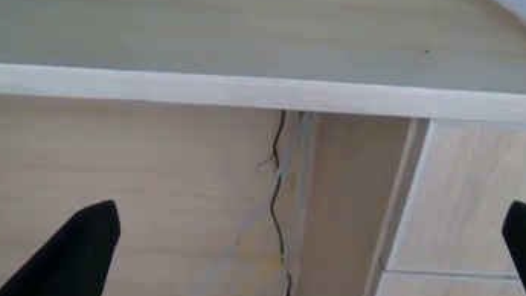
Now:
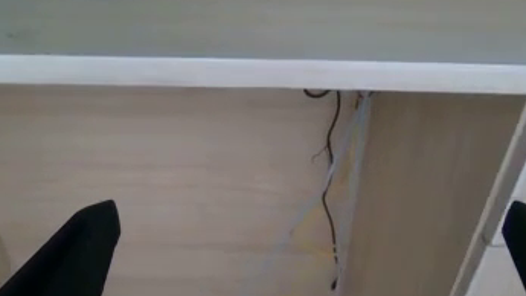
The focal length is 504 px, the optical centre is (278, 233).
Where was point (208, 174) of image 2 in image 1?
[152, 179]
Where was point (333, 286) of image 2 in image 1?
[287, 295]
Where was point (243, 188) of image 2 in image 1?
[189, 194]
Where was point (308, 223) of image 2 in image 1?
[257, 231]
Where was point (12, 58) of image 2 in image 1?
out of view
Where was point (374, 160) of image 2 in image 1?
[316, 171]
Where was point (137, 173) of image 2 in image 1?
[80, 175]
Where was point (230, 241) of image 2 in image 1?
[179, 247]
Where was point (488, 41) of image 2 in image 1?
[367, 59]
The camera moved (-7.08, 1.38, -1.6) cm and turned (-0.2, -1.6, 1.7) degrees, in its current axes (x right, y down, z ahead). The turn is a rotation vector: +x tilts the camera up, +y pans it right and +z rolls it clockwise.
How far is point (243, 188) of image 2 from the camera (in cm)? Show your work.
Same point in image 1: (189, 194)
Lens distortion: small
With the camera's turn undone = (189, 194) rotated by (0.2, 1.6, -1.7) degrees = (202, 195)
Shift in x = 202 - 243 = -41 px
Pixels from centre = 202 - 278 = -76 px
Depth = (focal length × move right - pixels from centre × move ahead) / shift = (504 × (-7.08) - (-76) × (-1.6)) / (-41) = (-3568.32 - 121.6) / (-41) = -3689.92 / (-41) = 90.0 cm
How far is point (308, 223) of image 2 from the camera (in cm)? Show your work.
Same point in image 1: (257, 231)
Lens distortion: small
With the camera's turn undone = (257, 231) rotated by (0.2, 1.6, -1.7) degrees = (271, 230)
Shift in x = 271 - 308 = -37 px
Pixels from centre = 271 - 278 = -7 px
Depth = (focal length × move right - pixels from centre × move ahead) / shift = (504 × (-7.08) - (-7) × (-1.6)) / (-37) = (-3568.32 - 11.2) / (-37) = -3579.52 / (-37) = 96.7 cm
